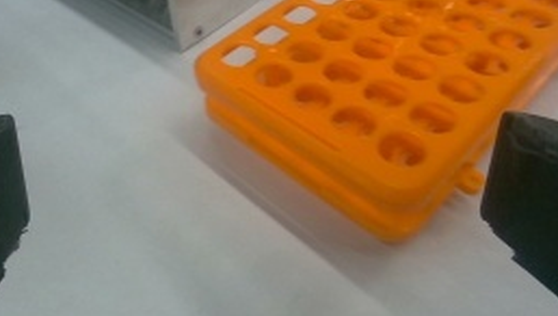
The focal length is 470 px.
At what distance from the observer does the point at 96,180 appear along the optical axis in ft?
0.780

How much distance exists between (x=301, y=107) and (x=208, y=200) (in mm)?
65

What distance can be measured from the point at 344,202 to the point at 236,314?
65 millimetres

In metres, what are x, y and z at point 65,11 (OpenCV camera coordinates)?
(-0.163, -0.112, 0.339)

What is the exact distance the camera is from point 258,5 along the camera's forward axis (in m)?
0.339

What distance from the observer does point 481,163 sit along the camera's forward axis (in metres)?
0.243

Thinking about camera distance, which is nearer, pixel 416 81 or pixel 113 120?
pixel 416 81

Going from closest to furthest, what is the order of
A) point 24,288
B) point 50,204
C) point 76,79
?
point 24,288 < point 50,204 < point 76,79

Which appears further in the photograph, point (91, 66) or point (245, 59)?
point (91, 66)

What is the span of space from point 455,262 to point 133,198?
0.151 meters

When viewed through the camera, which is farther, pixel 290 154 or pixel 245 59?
pixel 245 59

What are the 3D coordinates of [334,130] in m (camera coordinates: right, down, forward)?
(0.022, -0.011, 0.195)

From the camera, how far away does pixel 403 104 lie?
20.4cm

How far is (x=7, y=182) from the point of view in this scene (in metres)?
0.073

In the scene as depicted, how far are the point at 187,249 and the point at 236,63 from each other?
0.336 feet

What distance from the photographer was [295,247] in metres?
0.216

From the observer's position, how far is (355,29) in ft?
0.781

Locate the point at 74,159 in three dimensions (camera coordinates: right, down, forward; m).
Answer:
(-0.112, 0.001, 0.247)

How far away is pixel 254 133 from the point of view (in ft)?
0.732

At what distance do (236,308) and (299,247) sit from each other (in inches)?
1.54

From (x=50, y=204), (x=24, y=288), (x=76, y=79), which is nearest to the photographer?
(x=24, y=288)

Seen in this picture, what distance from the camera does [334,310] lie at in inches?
7.80

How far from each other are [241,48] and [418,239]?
0.132m
